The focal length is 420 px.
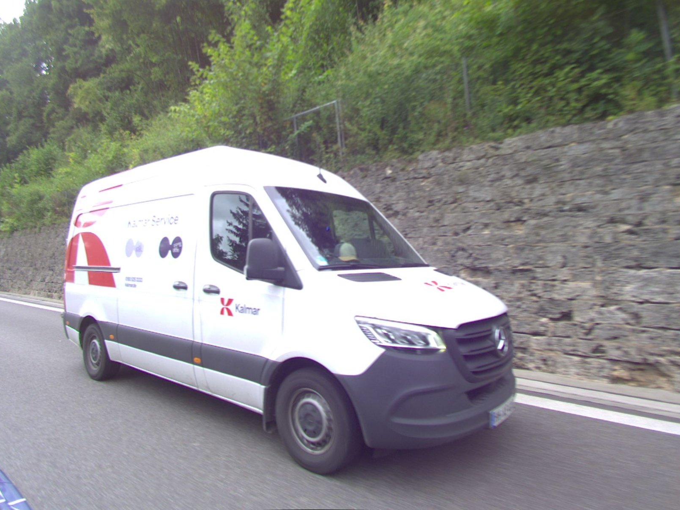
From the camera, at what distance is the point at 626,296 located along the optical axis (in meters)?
4.93

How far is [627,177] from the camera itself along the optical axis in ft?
17.1

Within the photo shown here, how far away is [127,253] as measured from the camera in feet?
16.1

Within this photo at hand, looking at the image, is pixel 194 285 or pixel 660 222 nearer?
pixel 194 285

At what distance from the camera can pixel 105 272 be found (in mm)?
4867

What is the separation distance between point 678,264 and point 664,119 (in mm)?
1678

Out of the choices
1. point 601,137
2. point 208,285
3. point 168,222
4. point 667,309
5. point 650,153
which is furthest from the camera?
point 601,137

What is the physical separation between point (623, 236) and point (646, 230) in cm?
22

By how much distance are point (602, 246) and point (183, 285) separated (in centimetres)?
479

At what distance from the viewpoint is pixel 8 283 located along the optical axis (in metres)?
20.4

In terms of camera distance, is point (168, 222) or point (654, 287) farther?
point (654, 287)

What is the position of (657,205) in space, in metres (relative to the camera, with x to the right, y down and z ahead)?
(3.56, -0.55, 4.97)

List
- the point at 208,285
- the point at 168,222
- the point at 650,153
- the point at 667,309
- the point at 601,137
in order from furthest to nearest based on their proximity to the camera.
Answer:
the point at 601,137, the point at 650,153, the point at 667,309, the point at 168,222, the point at 208,285

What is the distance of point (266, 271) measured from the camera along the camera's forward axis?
4194mm

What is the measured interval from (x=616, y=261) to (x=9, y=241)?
27549 mm

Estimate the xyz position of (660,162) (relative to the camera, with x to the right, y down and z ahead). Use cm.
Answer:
(365, -103, 505)

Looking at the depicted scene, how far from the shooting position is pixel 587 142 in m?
5.61

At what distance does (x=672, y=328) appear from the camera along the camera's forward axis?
15.3 ft

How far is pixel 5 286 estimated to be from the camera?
67.7 feet

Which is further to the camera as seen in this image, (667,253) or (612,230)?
(612,230)

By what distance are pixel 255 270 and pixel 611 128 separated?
475cm

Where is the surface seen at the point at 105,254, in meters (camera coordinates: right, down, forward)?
(-2.78, 0.00, 4.88)

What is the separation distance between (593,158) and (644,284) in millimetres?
1662
